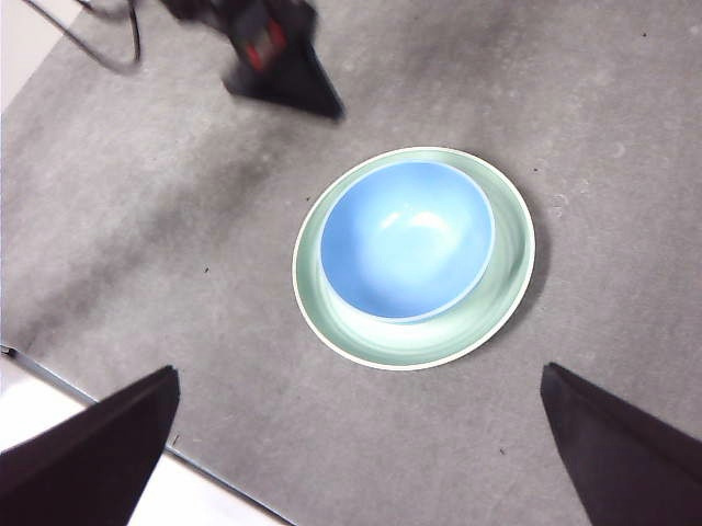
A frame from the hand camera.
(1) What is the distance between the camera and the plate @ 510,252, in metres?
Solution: The camera is 0.397 m from the plate @ 510,252.
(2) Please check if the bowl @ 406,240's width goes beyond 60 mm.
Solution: Yes
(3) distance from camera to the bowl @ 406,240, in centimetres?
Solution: Roughly 43.3 cm.
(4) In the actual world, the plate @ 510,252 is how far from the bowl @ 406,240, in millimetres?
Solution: My estimate is 88 mm.
